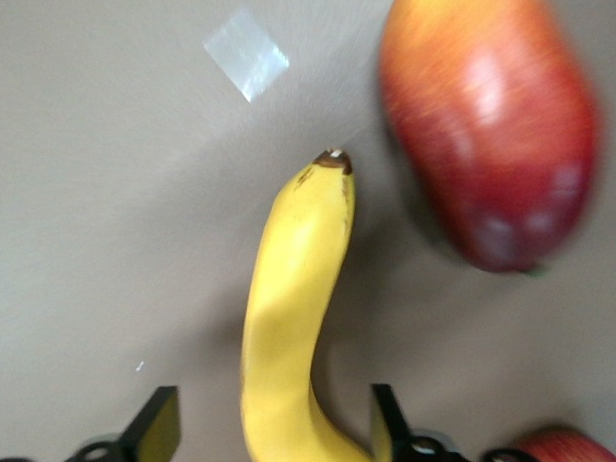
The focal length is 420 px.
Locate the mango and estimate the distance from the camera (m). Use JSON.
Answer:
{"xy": [485, 129], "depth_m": 0.140}

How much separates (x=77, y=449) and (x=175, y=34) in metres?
0.230

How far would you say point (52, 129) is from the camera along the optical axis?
0.193 m

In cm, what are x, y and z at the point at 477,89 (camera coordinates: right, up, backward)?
(5.5, 4.6, -13.8)

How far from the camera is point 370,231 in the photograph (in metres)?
0.203

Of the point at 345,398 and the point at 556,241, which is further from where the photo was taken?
the point at 345,398

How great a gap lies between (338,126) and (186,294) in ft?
0.364

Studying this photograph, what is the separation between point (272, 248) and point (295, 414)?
76mm

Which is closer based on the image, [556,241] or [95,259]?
[556,241]

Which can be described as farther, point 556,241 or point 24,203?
point 24,203

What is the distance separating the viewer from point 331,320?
214 millimetres

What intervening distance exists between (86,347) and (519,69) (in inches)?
9.17

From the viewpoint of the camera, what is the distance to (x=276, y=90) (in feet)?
0.617

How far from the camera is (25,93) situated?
19.0 cm

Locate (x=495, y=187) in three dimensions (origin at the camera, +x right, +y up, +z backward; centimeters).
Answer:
(6.4, 1.5, -14.4)

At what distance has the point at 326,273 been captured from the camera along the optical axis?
173 millimetres

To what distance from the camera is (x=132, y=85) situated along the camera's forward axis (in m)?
0.188

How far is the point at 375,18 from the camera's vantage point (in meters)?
0.180
